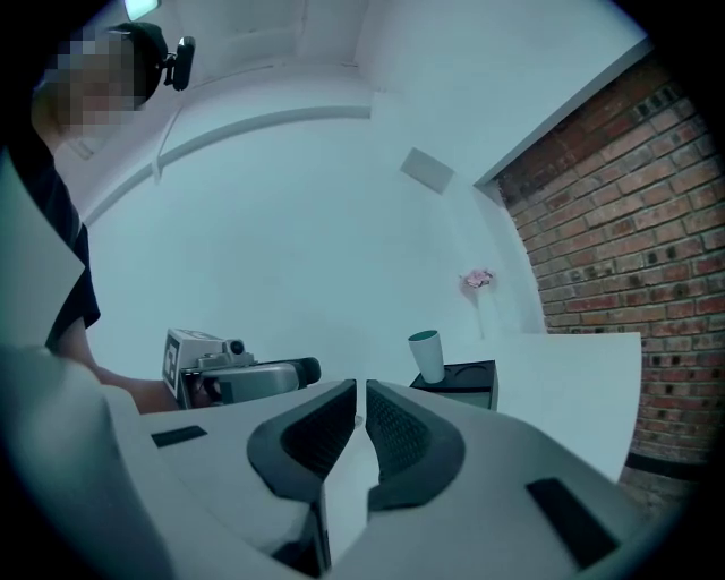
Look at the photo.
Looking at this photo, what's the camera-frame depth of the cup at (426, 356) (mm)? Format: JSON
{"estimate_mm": 372}
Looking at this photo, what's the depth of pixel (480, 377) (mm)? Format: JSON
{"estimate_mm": 306}
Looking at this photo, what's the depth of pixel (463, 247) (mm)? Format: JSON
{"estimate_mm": 696}
